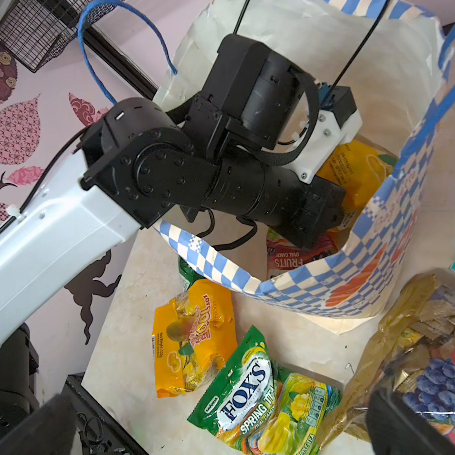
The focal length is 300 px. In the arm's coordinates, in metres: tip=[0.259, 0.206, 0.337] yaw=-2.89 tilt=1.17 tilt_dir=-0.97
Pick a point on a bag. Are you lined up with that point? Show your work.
Bag: pixel (375, 239)
Spot straight below the gripper: (425, 440)
Error right in the image ~ 0.038 m, after correcting for the viewing angle (in raw pixels, the point is left of the landing spot)
Error up in the image ~ 0.105 m
Image right, in the arm's axes = (cos(yaw), sin(yaw)) = (cos(-2.89), sin(-2.89)) = (-0.969, -0.249)
Image up, in the arm's axes = (-sin(yaw), cos(yaw)) = (0.249, -0.969)
Move = error right * image right + error up * image up = 0.038 * (-0.969, -0.249) + 0.105 * (0.249, -0.969) = (-0.011, -0.111) m
New position = tip + move = (0.259, 0.206) + (-0.011, -0.111) = (0.248, 0.095) m
Length of the move = sqrt((-0.011)**2 + (-0.111)**2) = 0.112 m
Lined up (within 0.02 m)? 0.112 >= 0.02, so no
